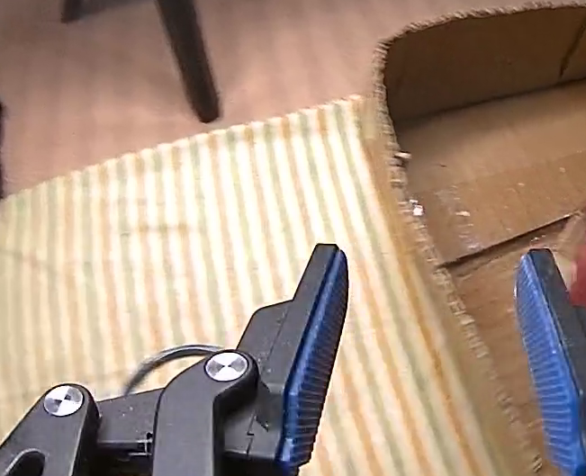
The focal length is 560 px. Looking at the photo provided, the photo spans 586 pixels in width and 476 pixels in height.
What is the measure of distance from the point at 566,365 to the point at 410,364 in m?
0.15

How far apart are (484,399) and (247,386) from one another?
5.04 inches

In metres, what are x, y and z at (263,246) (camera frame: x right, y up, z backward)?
(-0.013, -0.004, -0.244)

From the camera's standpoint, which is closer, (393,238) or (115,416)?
(115,416)

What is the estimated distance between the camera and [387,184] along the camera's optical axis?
22.3cm

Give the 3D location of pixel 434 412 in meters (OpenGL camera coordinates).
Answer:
(0.053, -0.073, -0.214)

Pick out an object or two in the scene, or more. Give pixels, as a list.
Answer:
- box (419,202)

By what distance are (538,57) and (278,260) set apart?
0.17 m

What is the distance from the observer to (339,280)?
116 mm

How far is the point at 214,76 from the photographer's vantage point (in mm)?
293

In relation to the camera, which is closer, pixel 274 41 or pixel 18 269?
pixel 18 269

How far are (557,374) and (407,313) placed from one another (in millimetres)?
152

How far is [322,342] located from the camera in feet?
0.33

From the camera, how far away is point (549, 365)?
0.279ft

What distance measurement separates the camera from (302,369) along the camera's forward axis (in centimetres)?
8.9

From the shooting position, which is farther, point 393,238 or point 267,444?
point 393,238

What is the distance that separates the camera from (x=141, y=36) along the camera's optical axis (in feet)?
0.99

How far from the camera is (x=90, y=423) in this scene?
0.08 m
